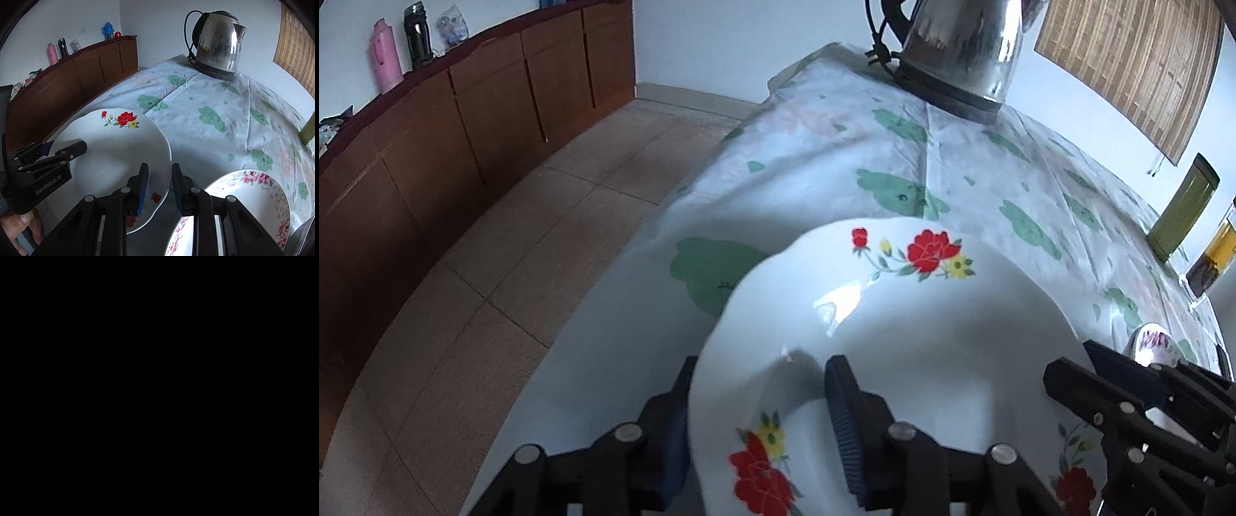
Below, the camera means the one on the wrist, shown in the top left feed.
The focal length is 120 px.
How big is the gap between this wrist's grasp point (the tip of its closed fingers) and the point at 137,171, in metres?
0.030

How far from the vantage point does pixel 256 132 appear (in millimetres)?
188

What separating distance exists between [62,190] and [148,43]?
7.259 ft

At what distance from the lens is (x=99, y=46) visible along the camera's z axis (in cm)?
121.9

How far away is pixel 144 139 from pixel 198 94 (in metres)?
0.177

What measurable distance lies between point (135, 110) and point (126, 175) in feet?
0.404

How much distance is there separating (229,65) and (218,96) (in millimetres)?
163

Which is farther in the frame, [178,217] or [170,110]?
[170,110]

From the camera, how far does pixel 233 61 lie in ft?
0.936

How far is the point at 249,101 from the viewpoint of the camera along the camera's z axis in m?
0.256

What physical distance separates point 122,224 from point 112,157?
11.6 centimetres

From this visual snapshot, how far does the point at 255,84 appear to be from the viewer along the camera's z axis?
1.160 ft

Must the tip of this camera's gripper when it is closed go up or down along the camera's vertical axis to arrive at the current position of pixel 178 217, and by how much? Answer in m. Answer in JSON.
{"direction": "down", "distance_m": 0.053}

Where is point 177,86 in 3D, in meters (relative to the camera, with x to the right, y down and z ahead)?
(0.045, -0.117, 0.272)

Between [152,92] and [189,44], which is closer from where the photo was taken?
[152,92]

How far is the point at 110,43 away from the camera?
1.319m

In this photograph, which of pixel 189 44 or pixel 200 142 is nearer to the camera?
pixel 200 142

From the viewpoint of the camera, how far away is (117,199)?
0.208ft

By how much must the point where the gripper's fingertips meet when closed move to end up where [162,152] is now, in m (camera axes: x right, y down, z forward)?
(0.003, -0.018, 0.004)

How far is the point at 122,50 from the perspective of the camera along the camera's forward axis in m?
1.560

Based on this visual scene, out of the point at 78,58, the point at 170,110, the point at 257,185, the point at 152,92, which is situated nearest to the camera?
the point at 257,185

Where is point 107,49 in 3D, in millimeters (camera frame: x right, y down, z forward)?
(-763, -1279, 1343)

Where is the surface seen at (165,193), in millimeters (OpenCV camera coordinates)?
(6, 51, 98)

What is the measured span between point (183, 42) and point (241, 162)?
180.2cm

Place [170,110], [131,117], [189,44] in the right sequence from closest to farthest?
[131,117] → [170,110] → [189,44]

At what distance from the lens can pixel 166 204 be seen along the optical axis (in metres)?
0.118

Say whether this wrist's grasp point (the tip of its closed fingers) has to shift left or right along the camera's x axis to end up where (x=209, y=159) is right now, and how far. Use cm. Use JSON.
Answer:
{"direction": "right", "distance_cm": 7.0}
